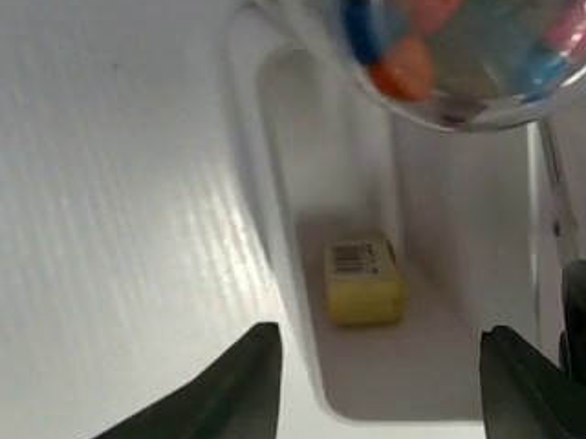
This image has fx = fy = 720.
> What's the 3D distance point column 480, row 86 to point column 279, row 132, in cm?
around 13.3 centimeters
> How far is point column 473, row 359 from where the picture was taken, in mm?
around 182 millimeters
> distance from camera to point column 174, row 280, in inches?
around 9.1 inches
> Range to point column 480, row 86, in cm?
around 8.8 centimeters
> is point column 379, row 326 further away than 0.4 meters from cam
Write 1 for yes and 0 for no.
0
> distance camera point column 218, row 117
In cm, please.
around 21.5 centimeters
